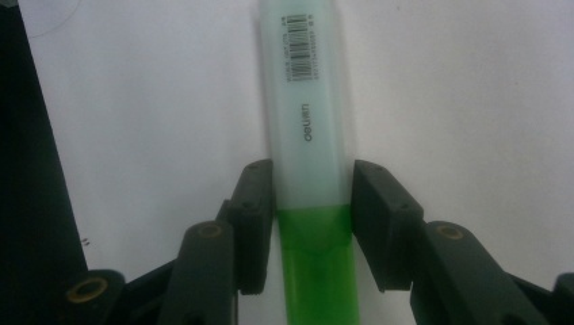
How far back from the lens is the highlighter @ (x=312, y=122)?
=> ~96 millimetres
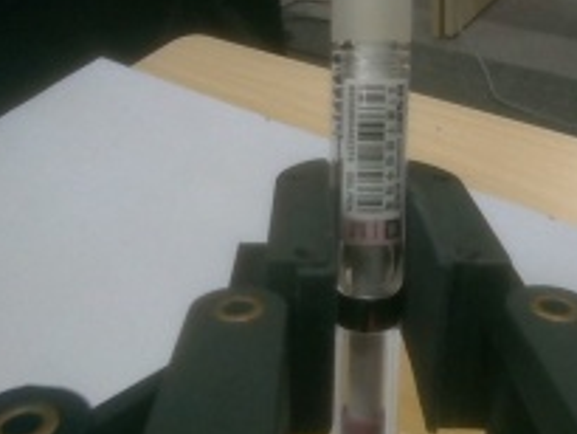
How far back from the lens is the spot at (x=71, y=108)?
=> ~470 millimetres
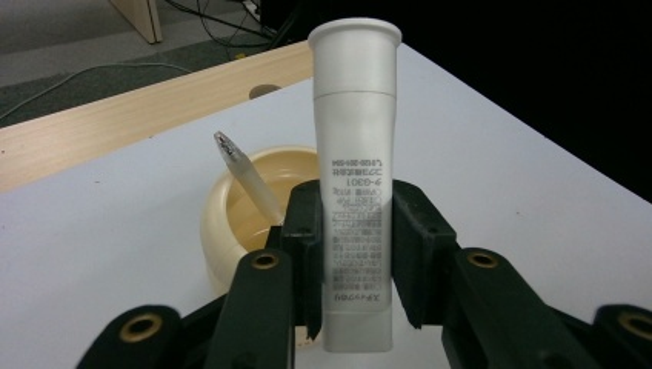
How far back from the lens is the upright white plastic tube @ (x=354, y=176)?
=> ~89 millimetres
